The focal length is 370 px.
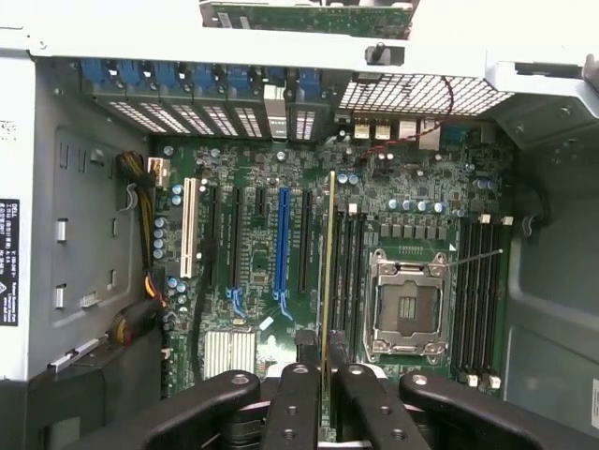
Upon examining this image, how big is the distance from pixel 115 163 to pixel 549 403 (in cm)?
37.7

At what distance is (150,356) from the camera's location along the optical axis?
0.290 metres

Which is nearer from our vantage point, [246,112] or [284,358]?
[246,112]

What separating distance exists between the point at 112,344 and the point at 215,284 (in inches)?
3.82

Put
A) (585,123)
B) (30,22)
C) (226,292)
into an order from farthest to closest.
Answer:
(226,292) → (585,123) → (30,22)

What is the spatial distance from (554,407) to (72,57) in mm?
389

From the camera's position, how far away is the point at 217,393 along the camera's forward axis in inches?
3.65

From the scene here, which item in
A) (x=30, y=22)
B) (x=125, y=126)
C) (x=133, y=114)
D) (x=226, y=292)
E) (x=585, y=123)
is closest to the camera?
(x=30, y=22)

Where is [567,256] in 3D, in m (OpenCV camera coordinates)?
(0.203, 0.020, 0.274)

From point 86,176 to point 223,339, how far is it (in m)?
0.177

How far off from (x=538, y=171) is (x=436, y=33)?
160 millimetres

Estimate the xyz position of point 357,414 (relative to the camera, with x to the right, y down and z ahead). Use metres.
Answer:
(0.014, 0.044, 0.087)

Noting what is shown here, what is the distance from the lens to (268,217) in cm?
33.4

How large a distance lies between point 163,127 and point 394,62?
202 millimetres

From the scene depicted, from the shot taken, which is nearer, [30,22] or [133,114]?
[30,22]

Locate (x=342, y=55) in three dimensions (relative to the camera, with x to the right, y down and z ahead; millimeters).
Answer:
(21, -85, 180)

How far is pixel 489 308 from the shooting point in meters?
0.336

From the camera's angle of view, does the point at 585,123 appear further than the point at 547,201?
No

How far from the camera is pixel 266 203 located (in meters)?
0.333

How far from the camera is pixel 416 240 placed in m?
0.336

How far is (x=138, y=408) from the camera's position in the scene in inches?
10.58

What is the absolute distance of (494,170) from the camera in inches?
13.26

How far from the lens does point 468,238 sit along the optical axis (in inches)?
13.20
